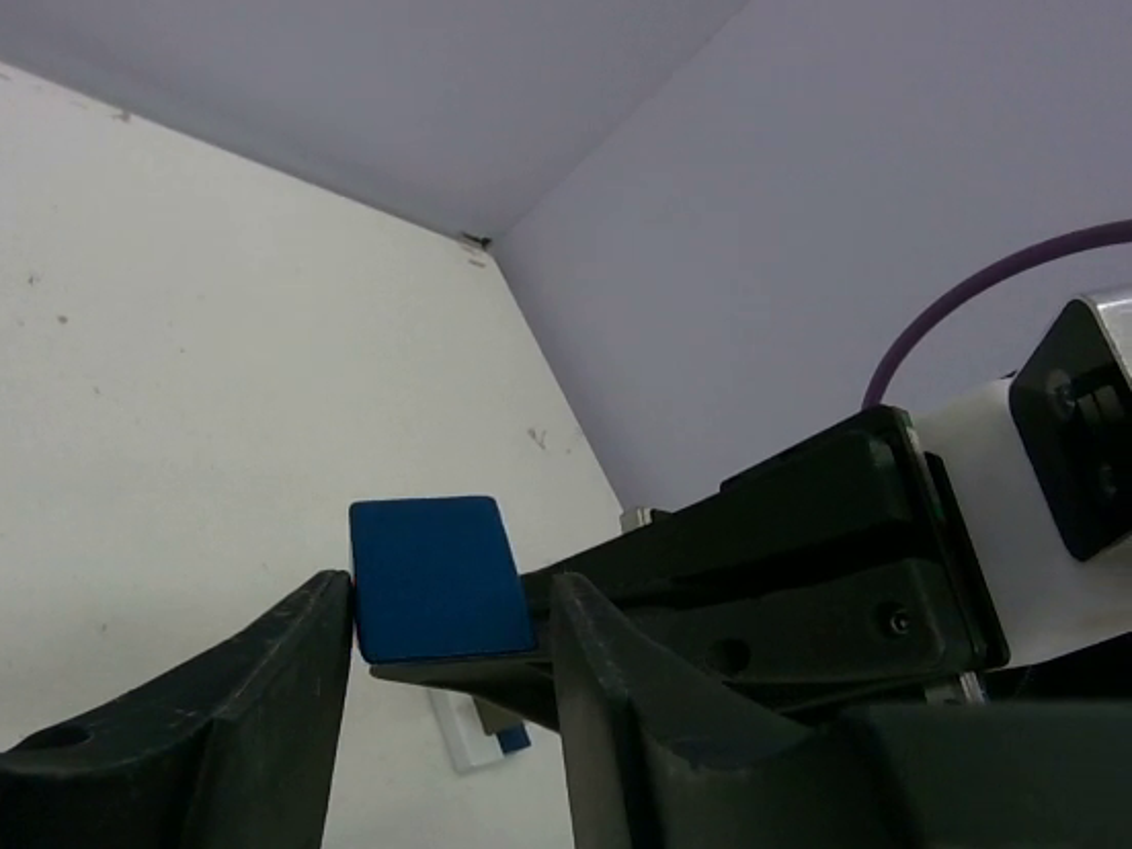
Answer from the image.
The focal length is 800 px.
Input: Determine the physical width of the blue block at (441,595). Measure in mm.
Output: about 30 millimetres
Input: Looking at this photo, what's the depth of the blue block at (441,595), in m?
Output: about 0.147 metres
